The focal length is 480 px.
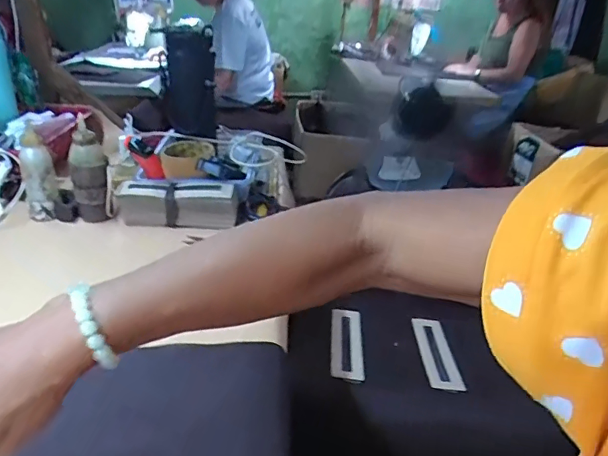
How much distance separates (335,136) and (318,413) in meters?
1.174

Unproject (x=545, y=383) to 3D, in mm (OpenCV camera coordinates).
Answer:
(110, 71, 218)

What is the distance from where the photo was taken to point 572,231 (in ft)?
0.661

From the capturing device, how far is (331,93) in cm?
265.2

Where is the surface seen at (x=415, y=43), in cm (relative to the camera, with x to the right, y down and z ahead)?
(46.6, -77.3, 200.2)

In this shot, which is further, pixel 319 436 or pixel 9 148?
pixel 9 148

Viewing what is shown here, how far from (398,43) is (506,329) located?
6.570ft

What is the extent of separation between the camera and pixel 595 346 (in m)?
0.196

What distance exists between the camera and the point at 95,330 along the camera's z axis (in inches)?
9.83

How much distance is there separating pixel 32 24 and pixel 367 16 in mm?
1706

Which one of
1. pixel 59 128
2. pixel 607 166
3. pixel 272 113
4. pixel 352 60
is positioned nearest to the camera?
pixel 607 166

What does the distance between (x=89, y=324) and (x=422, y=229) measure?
0.606 ft

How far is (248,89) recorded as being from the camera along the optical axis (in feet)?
6.423

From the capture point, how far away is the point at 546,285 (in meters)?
0.206

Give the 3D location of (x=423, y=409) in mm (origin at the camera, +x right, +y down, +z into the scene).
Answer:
(151, 230, 606)

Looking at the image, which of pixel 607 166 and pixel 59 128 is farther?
pixel 59 128

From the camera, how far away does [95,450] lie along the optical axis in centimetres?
36.0

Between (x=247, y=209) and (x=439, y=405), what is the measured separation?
14.44 inches

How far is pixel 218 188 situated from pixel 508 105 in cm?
165.5

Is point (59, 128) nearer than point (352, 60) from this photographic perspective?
Yes

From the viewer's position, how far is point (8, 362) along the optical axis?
0.822 feet

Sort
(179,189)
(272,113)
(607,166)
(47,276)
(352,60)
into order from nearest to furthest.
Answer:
(607,166), (47,276), (179,189), (272,113), (352,60)

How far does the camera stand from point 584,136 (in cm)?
182.8
